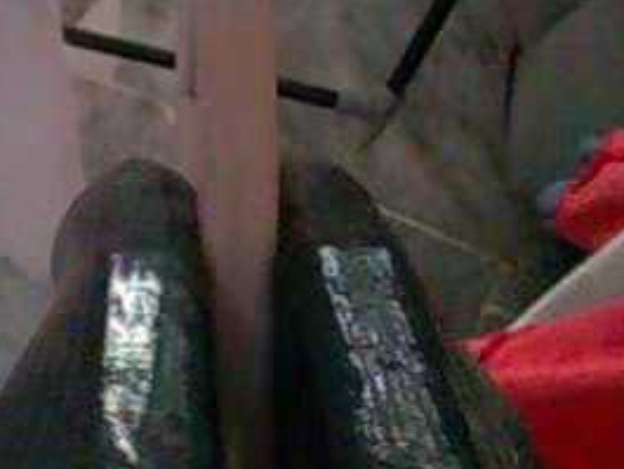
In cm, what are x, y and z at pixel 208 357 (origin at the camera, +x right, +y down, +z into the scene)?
(-0.7, 0.9, 6.8)

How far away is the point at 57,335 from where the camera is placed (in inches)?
2.57

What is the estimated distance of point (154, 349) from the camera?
0.210 ft

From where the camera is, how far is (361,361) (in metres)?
0.066

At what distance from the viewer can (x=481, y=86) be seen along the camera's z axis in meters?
0.942

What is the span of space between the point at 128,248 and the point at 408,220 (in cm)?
81.8

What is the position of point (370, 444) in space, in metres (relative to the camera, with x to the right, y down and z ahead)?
(0.003, 0.013, 0.062)

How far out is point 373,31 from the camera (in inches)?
36.30

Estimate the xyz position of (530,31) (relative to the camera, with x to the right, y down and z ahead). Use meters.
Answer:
(0.194, -0.184, 0.890)

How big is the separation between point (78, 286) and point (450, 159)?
86.0 centimetres

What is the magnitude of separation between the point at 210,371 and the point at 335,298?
1.0 centimetres

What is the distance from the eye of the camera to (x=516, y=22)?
918mm

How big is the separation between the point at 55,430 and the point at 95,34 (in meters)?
0.835

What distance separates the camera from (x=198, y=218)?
0.078 meters

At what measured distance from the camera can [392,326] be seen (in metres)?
0.068

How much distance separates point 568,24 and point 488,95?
127 mm

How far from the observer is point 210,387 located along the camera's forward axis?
66mm
